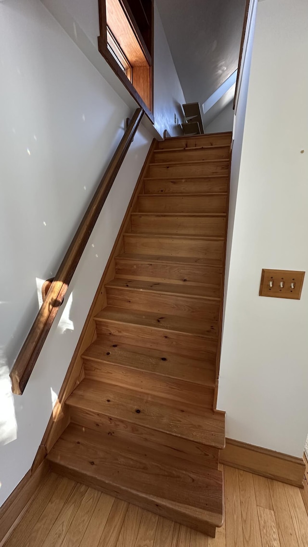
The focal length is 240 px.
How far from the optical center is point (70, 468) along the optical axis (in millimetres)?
1165

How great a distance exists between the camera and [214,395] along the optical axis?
4.10 feet

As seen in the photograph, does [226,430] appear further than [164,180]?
No

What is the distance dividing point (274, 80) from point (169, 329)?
4.07 ft

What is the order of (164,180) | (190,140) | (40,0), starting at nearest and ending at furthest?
(40,0)
(164,180)
(190,140)

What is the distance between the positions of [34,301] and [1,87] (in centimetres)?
86

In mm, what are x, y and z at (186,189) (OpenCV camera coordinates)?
(306, -804, 2277)

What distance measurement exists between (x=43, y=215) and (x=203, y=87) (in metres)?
4.92

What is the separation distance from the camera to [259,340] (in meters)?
1.06

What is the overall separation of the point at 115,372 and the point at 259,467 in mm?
894

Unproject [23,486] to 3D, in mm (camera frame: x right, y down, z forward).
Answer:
(-594, 968, 1081)

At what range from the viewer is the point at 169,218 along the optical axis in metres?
2.09

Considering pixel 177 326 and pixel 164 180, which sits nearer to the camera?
pixel 177 326

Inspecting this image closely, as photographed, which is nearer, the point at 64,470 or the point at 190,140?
the point at 64,470

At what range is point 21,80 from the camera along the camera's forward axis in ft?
3.24

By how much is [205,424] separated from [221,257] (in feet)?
3.62

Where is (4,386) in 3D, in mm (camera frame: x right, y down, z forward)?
(-601, 454, 957)

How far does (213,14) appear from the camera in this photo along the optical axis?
2.93 metres

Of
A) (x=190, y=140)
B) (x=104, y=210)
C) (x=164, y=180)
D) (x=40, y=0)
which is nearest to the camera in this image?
(x=40, y=0)

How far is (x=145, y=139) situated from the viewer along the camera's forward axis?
249 centimetres

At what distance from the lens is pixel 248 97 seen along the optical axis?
82cm

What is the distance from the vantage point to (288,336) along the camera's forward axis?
102cm

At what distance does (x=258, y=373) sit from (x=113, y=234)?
4.53 ft
